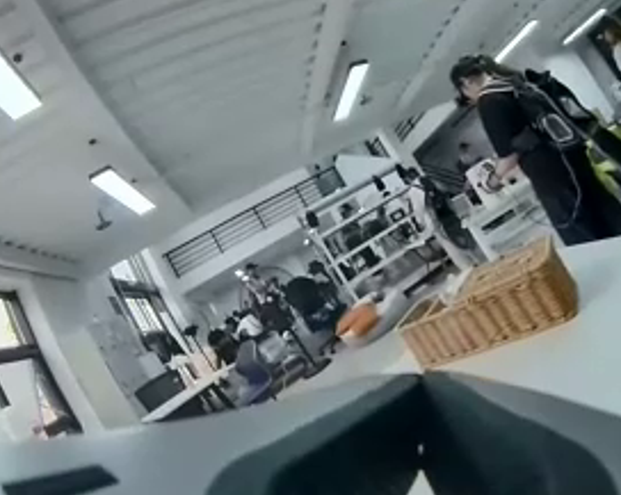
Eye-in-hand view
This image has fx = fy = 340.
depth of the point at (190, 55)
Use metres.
2.56 m

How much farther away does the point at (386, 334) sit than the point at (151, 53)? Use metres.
1.56 m

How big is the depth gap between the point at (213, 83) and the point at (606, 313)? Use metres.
2.70 m

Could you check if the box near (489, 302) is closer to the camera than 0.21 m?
no

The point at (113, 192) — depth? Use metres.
3.17 m

